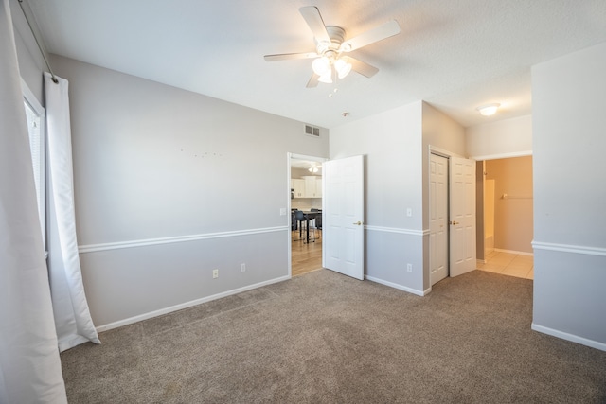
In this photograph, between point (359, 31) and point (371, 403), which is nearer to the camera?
point (371, 403)

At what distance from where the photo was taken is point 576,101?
2.26 metres

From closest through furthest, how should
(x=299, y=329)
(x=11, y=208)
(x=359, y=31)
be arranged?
(x=11, y=208), (x=359, y=31), (x=299, y=329)

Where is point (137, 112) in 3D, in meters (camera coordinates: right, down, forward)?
(-1.84, -1.00, 2.69)

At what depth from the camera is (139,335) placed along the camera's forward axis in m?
2.43

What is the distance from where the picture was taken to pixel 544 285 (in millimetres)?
2422

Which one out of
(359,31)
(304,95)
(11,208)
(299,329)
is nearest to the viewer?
(11,208)

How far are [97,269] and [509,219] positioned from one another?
769cm

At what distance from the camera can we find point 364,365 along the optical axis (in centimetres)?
198

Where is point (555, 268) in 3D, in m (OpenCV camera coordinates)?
(2.47, 0.65, 2.36)

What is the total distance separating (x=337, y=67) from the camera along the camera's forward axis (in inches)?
79.9

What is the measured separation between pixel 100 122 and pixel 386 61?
2971mm

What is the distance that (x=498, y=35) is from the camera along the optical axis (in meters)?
2.02

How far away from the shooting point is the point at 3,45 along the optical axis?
101cm

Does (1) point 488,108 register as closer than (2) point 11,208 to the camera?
No

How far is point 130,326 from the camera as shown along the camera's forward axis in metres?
2.58

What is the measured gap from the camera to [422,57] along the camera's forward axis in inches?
92.2

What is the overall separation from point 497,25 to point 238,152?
9.85ft

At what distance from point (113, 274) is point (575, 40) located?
193 inches

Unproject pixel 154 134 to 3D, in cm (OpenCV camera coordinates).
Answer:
(-171, -78, 279)

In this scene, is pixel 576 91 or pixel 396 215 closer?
pixel 576 91

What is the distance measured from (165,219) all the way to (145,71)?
64.0 inches

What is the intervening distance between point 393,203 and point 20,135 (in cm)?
373
